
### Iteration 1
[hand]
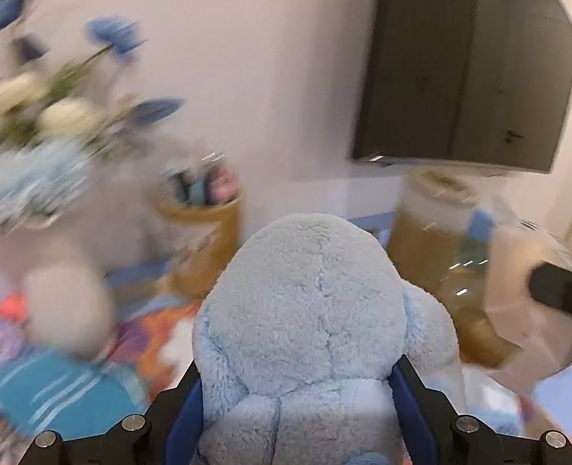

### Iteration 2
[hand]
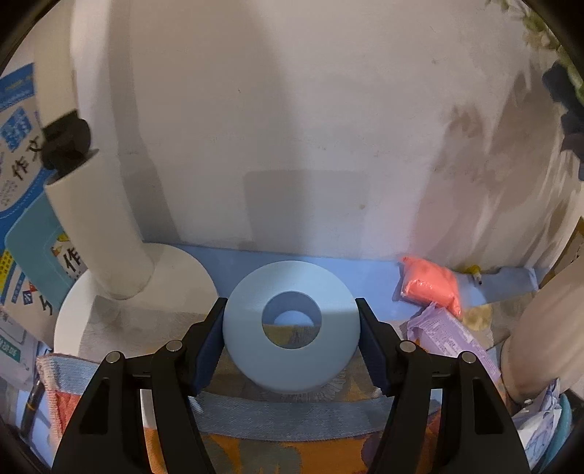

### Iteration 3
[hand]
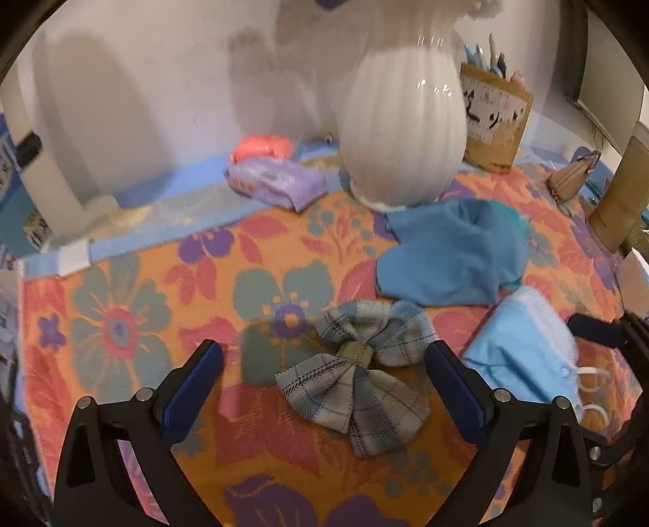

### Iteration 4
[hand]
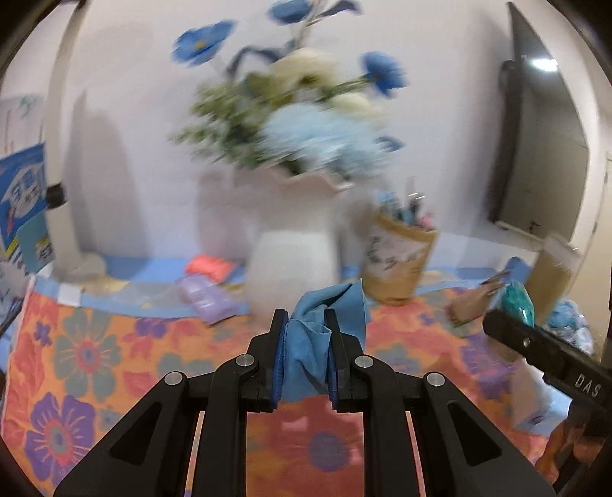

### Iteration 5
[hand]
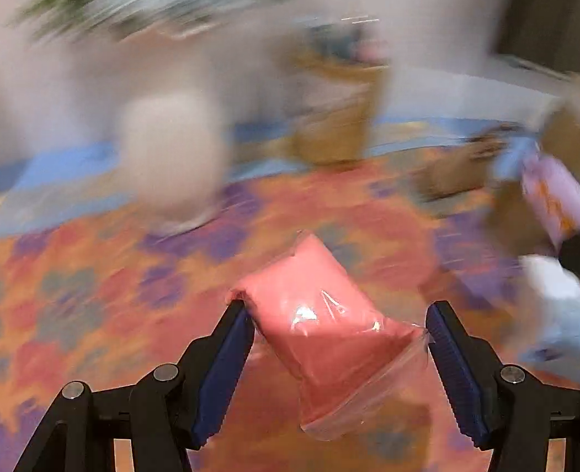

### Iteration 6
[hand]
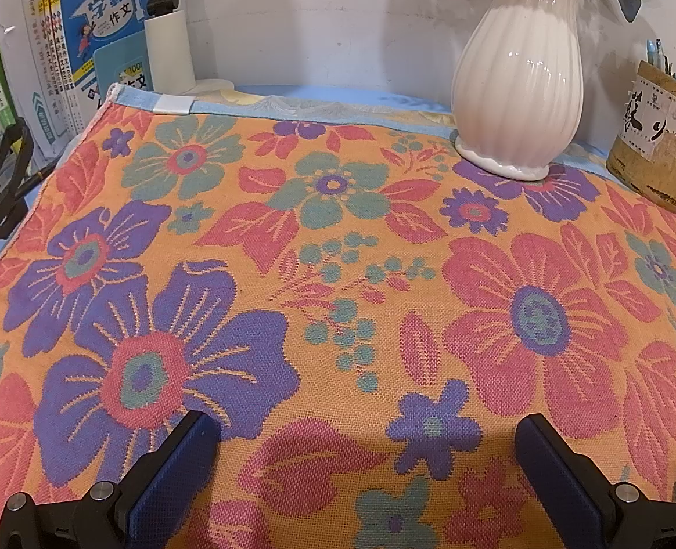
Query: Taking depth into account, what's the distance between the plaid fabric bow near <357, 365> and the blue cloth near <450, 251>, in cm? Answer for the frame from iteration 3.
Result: 9.1cm.
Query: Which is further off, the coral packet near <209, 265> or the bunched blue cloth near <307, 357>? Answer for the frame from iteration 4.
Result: The coral packet.
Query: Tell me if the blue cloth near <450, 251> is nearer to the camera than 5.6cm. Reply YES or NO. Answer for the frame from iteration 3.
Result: NO.
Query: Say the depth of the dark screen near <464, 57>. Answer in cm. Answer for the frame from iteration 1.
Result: 41.7cm.
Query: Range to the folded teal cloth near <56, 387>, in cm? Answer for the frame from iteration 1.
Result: 18.3cm.
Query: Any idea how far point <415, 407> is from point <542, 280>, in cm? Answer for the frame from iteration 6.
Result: 9.6cm.
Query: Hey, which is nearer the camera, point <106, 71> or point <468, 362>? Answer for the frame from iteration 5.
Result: Point <468, 362>.
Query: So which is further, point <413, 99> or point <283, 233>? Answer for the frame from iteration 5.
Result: Point <413, 99>.
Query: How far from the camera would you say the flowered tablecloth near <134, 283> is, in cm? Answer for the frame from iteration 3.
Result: 13.1cm.
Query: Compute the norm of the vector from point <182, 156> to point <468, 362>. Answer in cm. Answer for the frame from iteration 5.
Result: 20.6cm.
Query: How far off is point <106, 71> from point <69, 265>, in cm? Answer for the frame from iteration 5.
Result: 20.1cm.
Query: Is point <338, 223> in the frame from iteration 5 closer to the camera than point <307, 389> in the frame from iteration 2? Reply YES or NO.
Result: NO.
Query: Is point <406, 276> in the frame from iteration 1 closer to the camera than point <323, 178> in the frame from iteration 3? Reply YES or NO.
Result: NO.
